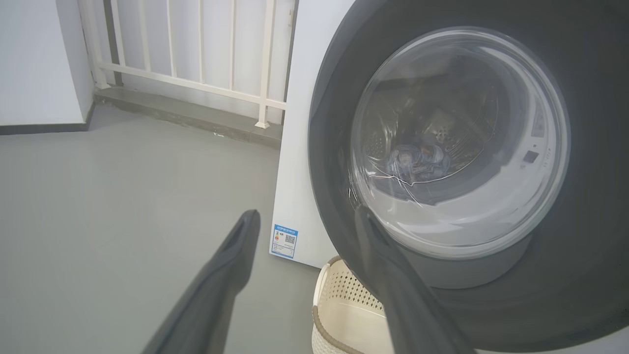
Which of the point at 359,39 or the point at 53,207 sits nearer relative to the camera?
the point at 359,39

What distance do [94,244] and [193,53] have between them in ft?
3.21

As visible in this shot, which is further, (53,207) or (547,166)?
(53,207)

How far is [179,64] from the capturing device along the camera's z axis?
1229 millimetres

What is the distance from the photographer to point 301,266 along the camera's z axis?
2.209 ft

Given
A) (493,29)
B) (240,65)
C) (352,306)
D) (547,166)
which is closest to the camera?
(493,29)

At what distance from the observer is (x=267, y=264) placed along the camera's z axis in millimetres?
659

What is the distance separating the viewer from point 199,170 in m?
1.01

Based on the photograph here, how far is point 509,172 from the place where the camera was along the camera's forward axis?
0.46 metres

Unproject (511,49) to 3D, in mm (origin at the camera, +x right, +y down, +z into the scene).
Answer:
(298, -186, 347)

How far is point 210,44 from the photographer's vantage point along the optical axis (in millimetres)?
1143

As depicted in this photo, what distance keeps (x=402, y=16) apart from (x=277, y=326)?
2.075ft

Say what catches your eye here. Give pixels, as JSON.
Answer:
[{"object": "clothes", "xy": [417, 159]}]

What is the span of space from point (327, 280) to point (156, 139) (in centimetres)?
114.2

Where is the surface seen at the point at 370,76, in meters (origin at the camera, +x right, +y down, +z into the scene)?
(0.098, -0.167, 0.418)

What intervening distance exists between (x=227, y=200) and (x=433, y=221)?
67.2 centimetres

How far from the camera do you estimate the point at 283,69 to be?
1133 millimetres

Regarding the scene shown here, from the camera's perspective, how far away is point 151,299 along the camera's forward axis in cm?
51.9
